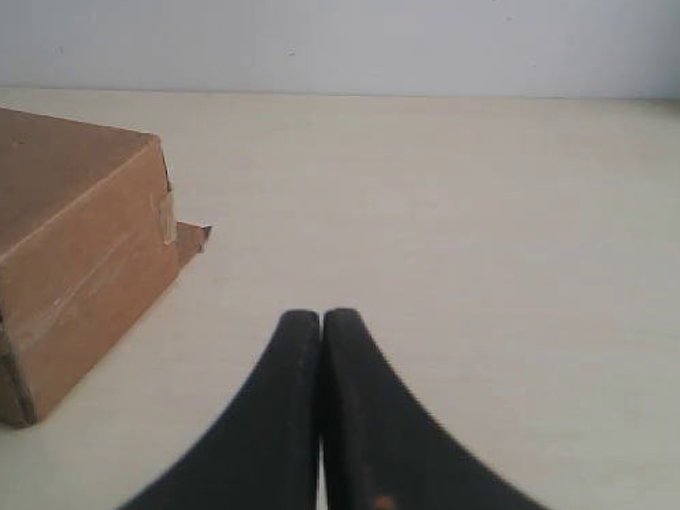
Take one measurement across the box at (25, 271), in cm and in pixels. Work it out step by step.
Real size ~ 17.0 cm
Opposite edges: (0, 418), (52, 118)
Size in pixels = sqrt((52 - 0)**2 + (418 - 118)**2) = 304 px
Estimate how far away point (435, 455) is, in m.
0.07
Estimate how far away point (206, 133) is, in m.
0.63
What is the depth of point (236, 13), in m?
0.67
